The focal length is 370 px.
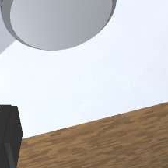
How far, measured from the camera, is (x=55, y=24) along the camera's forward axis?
0.695ft

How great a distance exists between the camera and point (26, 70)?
0.419 meters

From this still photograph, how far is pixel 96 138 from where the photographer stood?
1.913 m

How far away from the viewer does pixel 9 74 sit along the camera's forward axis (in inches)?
16.44

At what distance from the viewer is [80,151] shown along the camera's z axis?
6.475ft

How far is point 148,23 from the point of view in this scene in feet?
1.342

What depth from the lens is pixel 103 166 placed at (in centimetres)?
219.8
